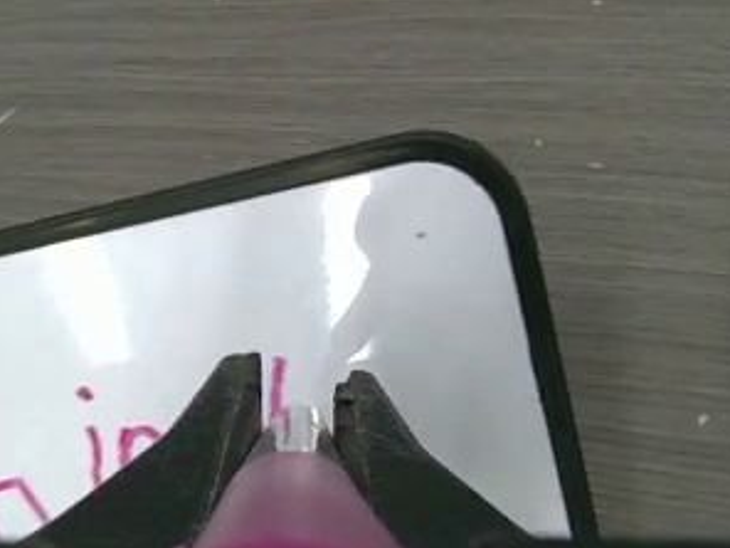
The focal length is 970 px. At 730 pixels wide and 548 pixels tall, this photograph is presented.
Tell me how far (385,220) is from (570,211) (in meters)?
0.15

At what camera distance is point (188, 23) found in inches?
15.69

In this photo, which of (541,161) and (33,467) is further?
(541,161)

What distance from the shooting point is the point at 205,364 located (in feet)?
0.68

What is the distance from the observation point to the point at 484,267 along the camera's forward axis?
0.19 m

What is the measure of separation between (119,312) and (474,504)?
0.429ft

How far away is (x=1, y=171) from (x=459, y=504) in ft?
1.17

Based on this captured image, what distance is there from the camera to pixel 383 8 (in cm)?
37.3

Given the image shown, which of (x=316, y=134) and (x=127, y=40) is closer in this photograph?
(x=316, y=134)

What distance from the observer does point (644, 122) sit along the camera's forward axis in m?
0.33

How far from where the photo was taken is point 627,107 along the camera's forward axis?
332 millimetres

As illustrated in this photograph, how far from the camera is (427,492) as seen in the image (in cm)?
9.4

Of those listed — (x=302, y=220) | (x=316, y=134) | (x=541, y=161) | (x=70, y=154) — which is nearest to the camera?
(x=302, y=220)

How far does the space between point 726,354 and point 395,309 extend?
14.5cm

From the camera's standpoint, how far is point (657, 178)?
1.051ft

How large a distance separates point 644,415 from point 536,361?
120mm

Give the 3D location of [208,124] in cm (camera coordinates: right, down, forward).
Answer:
(-6.2, -5.9, 37.9)

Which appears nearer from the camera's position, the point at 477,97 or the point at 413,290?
the point at 413,290

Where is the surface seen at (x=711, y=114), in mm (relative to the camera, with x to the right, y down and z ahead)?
(113, -52, 322)

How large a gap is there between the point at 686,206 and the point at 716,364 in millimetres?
52

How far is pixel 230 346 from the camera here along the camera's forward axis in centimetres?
20.5

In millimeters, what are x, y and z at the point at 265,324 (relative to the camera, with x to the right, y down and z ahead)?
(-21, 11, 201)

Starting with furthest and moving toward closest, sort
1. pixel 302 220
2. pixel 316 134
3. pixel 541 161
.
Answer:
1. pixel 316 134
2. pixel 541 161
3. pixel 302 220
